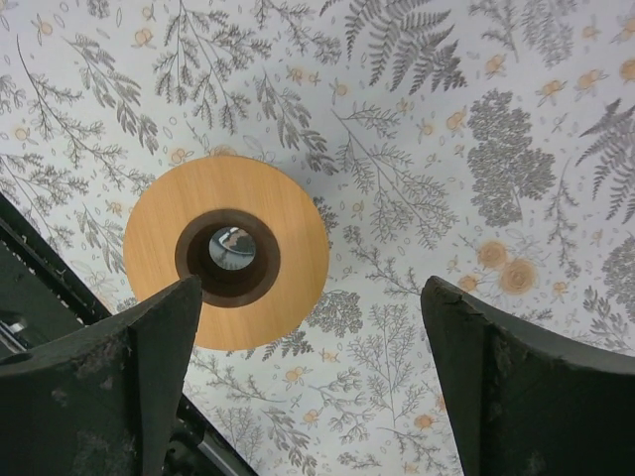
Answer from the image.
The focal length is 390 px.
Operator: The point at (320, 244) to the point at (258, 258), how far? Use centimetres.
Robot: about 4.2 centimetres
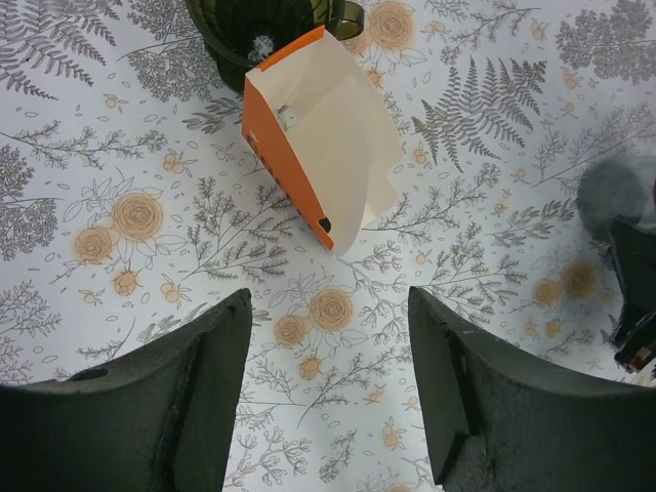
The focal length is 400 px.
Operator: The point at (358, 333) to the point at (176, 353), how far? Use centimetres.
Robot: about 29.3 centimetres
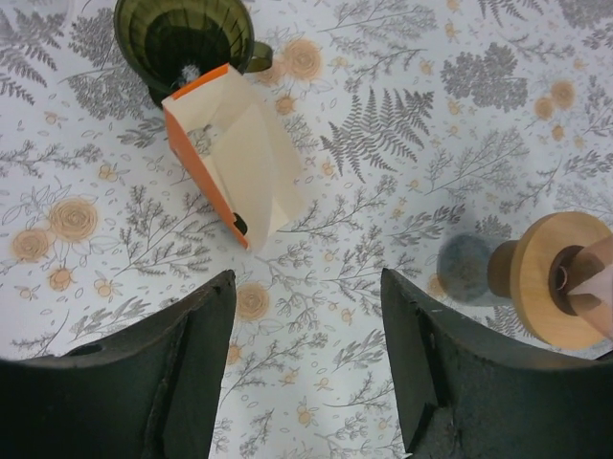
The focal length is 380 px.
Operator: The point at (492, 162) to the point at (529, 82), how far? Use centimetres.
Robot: about 12.5 centimetres
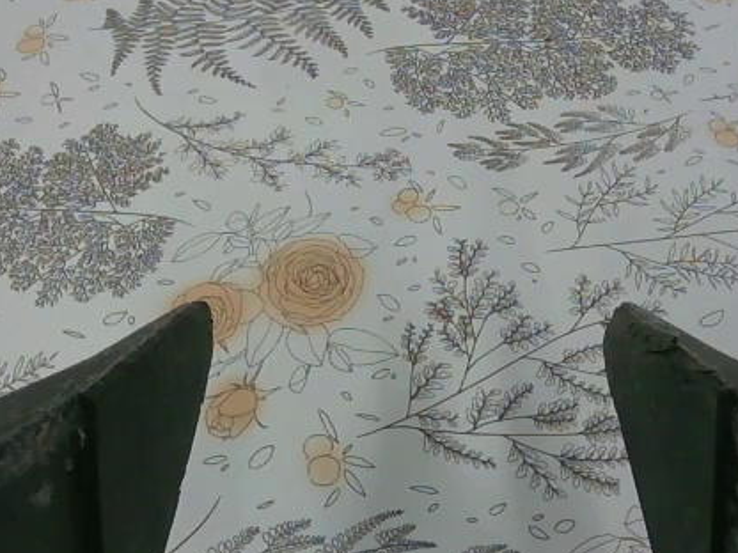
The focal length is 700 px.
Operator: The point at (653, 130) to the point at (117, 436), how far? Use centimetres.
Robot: about 26.6 centimetres
